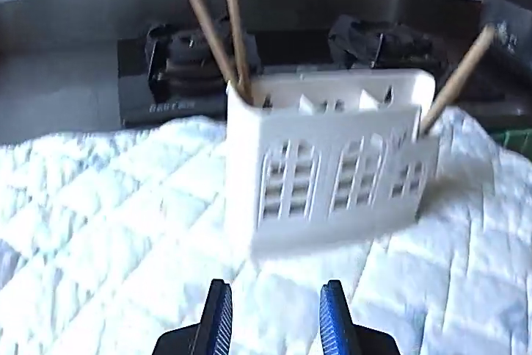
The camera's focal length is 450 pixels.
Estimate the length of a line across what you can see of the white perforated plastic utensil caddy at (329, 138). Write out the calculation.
Real size: about 15.1 cm
Edge pixels: (326, 72), (335, 243)
Size in pixels = sqrt((335 - 326)^2 + (243 - 72)^2) = 171 px
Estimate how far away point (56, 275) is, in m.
0.348
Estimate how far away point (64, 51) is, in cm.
87.4
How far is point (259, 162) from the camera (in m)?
0.333
